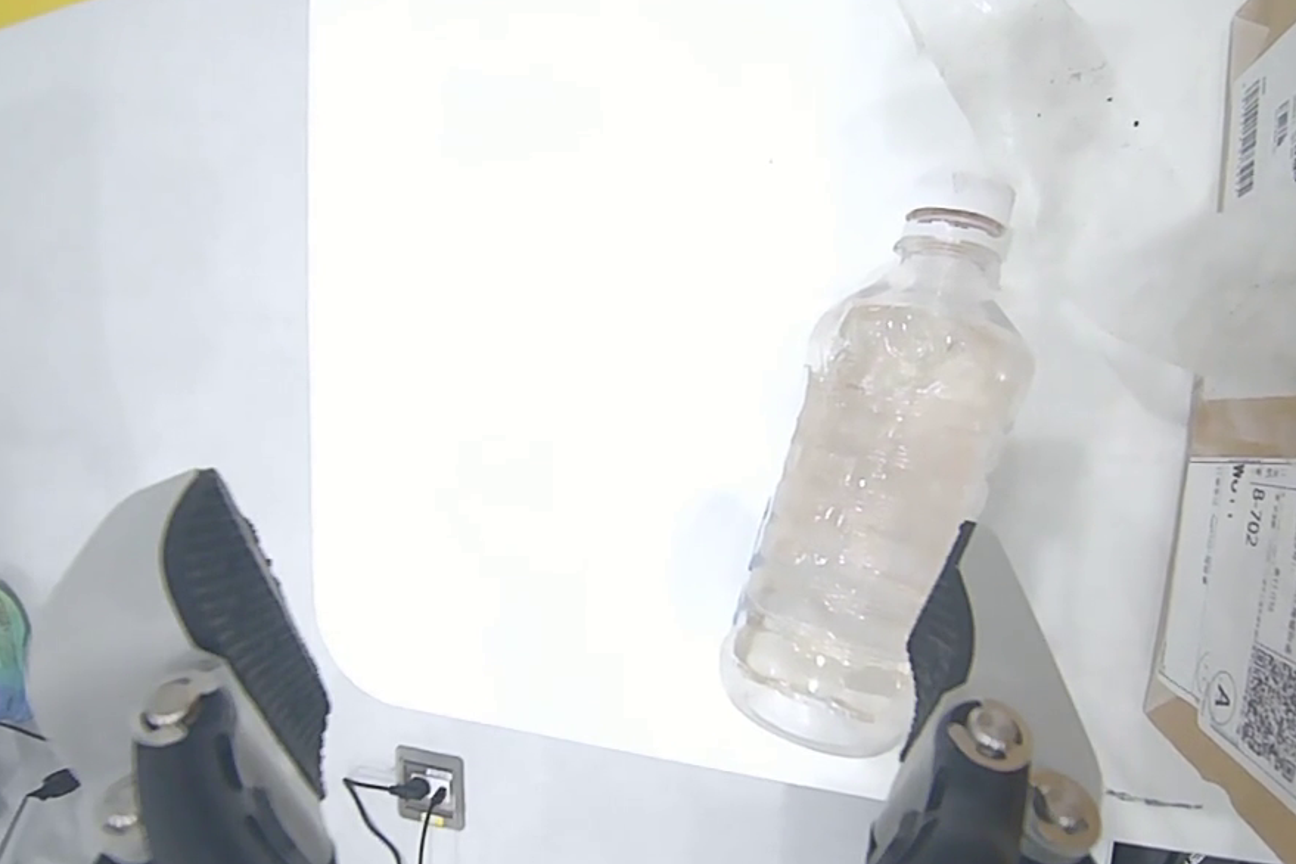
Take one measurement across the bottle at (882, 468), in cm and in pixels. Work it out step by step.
Real size ≈ 17.8 cm
Edges: (790, 737), (983, 178)
Apparent size = √((983 − 790)² + (737 − 178)²) = 591 px
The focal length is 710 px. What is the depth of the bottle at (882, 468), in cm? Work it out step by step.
Depth = focal length × real size ÷ apparent size = 710 × 17.8 ÷ 591 = 21.4 cm
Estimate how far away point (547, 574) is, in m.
0.31
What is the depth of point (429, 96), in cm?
30.0
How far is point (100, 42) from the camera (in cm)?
112.2
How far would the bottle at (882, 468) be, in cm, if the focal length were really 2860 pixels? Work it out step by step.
Depth = focal length × real size ÷ apparent size = 2860 × 17.8 ÷ 591 = 86.1 cm
